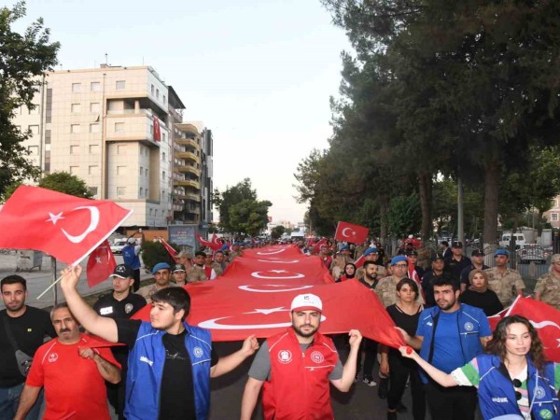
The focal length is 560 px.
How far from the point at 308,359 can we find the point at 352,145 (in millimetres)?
23853

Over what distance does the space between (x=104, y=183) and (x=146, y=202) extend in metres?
5.62

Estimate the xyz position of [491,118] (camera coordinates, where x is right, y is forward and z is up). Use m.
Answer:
(6.21, 16.82, 2.70)

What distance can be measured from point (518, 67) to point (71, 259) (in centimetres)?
1526

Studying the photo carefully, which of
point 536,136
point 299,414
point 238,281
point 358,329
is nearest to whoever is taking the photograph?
point 299,414

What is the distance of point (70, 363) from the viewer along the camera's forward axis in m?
3.79

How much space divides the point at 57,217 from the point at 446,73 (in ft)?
50.1

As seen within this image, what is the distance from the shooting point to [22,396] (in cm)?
384

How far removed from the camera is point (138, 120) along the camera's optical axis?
67.9 m

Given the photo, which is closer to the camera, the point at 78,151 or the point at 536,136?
the point at 536,136

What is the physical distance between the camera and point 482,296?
669cm

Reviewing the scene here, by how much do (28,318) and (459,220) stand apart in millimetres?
23881

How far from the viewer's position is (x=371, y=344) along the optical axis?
7535 mm

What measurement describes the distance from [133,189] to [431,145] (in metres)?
55.2

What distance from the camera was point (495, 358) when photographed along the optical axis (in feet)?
12.0

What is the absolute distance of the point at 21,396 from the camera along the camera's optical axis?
13.2 feet

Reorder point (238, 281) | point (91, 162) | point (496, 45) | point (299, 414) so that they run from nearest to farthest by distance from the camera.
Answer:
point (299, 414) < point (238, 281) < point (496, 45) < point (91, 162)

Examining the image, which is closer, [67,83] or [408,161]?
[408,161]

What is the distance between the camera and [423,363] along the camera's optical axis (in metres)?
3.98

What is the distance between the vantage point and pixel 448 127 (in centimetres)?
1840

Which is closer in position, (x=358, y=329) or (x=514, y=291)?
(x=358, y=329)

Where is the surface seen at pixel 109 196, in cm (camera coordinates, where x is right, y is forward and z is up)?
(-2110, 6896, 168)

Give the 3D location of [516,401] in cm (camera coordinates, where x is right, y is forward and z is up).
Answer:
(144, 350, -117)
